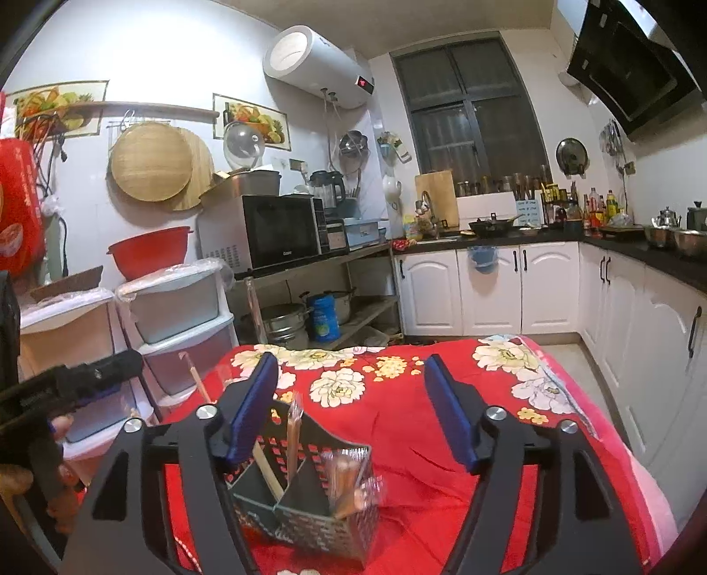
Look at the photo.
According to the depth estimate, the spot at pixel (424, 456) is twenty-nine centimetres from the camera.
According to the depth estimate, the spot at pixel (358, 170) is one hundred ninety-nine centimetres from the camera.
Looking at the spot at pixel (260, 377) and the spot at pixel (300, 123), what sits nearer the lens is the spot at pixel (260, 377).
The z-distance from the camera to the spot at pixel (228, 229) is eighty-eight centimetres.
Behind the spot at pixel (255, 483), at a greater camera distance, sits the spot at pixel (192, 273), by forty-five centimetres.
